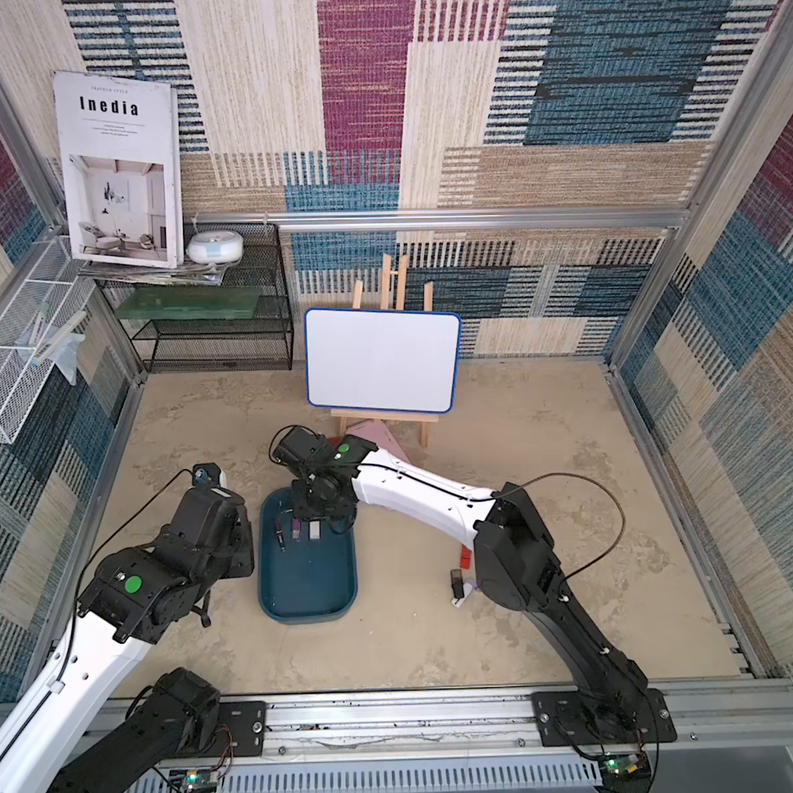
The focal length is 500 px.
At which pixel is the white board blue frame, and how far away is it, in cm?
(418, 370), 97.5 cm
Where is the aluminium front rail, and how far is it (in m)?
(367, 744), 0.740 m
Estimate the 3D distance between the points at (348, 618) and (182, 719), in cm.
31.2
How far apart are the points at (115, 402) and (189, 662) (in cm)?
64.1
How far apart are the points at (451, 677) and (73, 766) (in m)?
0.527
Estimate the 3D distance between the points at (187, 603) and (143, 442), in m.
0.682
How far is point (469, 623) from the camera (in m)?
0.851
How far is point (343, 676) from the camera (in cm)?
80.1
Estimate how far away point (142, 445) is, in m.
1.091
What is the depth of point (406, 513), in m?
0.631
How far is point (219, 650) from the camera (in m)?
0.828
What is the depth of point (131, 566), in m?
0.476
